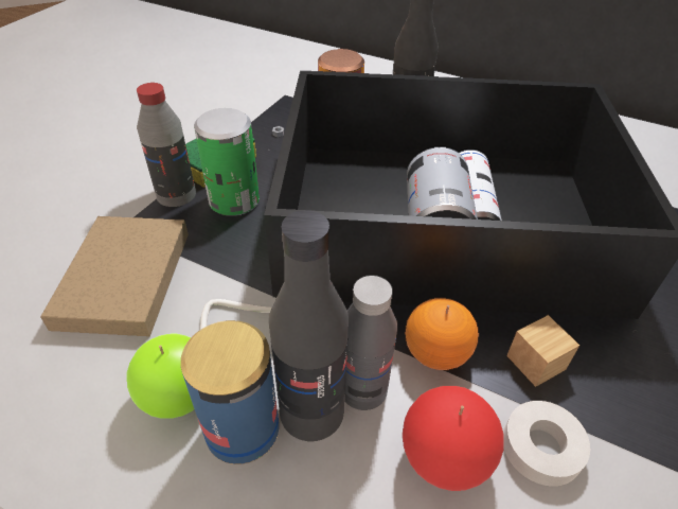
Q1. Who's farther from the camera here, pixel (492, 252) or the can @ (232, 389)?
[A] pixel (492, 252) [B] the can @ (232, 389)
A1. [A] pixel (492, 252)

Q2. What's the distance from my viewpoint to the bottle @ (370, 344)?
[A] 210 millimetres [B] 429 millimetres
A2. [B] 429 millimetres

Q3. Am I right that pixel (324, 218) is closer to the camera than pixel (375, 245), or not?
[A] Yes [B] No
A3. [A] Yes

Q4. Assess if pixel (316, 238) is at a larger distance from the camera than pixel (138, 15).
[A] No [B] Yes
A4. [A] No

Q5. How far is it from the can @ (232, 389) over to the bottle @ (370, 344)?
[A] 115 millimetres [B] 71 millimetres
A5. [A] 115 millimetres

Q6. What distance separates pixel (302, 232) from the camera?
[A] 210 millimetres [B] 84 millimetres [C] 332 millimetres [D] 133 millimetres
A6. [C] 332 millimetres

